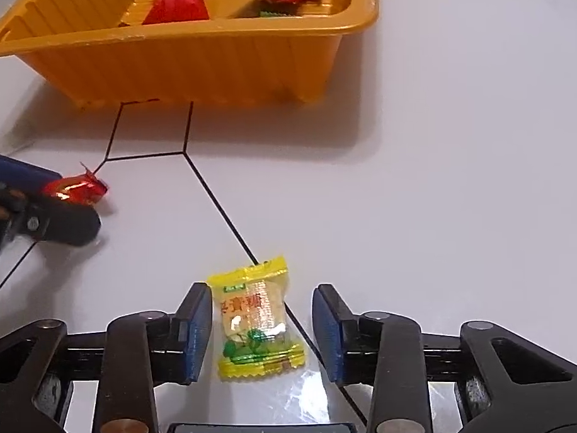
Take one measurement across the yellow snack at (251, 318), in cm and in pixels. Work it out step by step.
Actual size ≈ 4.3 cm
Edges: (241, 267), (264, 377)
Apparent size = √((264 − 241)² + (377 − 267)²) = 112 px
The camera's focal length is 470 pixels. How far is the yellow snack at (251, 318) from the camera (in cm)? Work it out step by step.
Distance from the camera = focal length × actual size / apparent size = 470 × 4.3 / 112 = 18.0 cm
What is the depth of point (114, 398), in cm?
6.4
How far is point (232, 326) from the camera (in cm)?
16.6
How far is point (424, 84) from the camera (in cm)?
25.0
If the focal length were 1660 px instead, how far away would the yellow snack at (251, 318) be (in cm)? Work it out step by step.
Distance from the camera = focal length × actual size / apparent size = 1660 × 4.3 / 112 = 63.7 cm
